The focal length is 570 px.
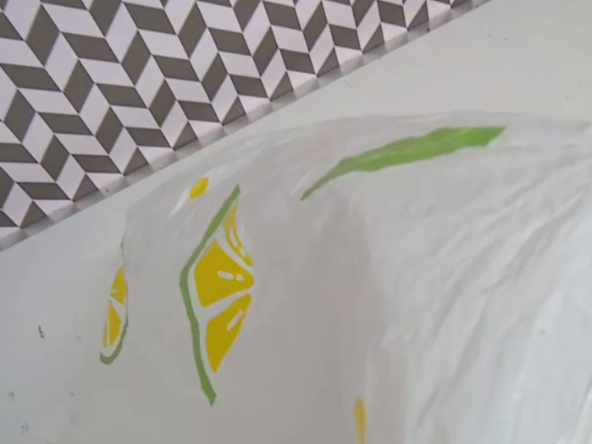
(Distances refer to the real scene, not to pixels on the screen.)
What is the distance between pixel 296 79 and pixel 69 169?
21.7cm

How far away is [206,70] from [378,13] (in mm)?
169

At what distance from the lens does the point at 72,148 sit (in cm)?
55.2

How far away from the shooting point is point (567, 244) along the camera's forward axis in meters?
0.09

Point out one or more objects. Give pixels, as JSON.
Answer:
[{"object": "plastic bag", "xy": [329, 363]}]

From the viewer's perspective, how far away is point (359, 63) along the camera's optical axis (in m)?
0.59

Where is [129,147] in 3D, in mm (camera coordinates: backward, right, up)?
(-568, -142, 54)

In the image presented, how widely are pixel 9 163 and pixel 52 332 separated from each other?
15.0cm

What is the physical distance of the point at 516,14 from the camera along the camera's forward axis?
560 millimetres

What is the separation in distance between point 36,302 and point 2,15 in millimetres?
193

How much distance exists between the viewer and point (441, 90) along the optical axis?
52.2cm

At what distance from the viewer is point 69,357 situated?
448mm

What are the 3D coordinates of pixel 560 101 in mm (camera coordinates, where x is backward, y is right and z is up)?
(-479, 224, 93)

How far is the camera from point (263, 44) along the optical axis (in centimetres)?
56.2

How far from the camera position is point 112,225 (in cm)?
51.5
